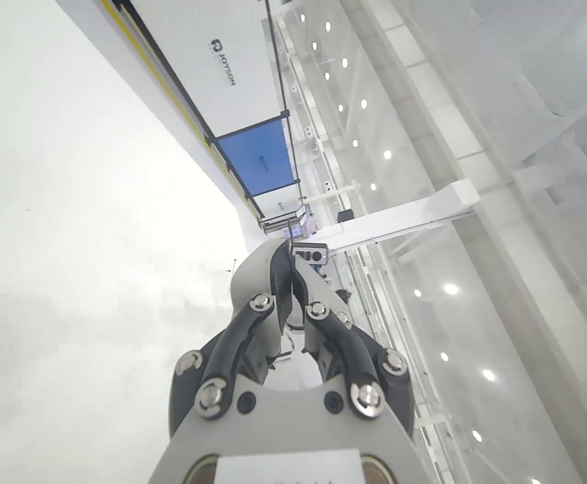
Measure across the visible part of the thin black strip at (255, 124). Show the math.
Actual size: about 92.4 cm
Edges: (210, 142), (289, 112)
Size in pixels = sqrt((289 - 210)^2 + (142 - 112)^2) = 85 px
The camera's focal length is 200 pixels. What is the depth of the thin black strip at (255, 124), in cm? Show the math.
Depth = focal length * actual size / size in pixels = 200 * 92.4 / 85 = 217.4 cm
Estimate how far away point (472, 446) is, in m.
3.948
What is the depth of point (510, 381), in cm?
310.1
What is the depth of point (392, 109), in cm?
422.7
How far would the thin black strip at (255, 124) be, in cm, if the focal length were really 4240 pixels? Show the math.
Depth = focal length * actual size / size in pixels = 4240 * 92.4 / 85 = 4609.1 cm
